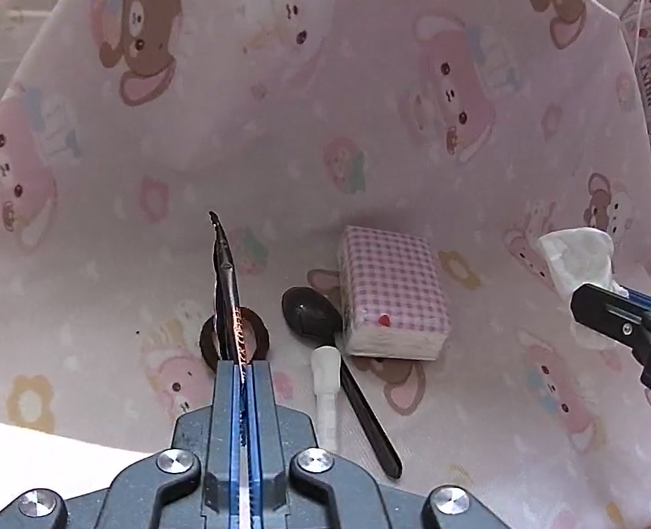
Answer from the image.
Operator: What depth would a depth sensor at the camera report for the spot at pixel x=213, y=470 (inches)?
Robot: 3.0 inches.
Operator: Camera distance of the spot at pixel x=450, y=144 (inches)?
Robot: 9.9 inches.
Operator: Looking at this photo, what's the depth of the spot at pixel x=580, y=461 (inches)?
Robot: 8.2 inches.
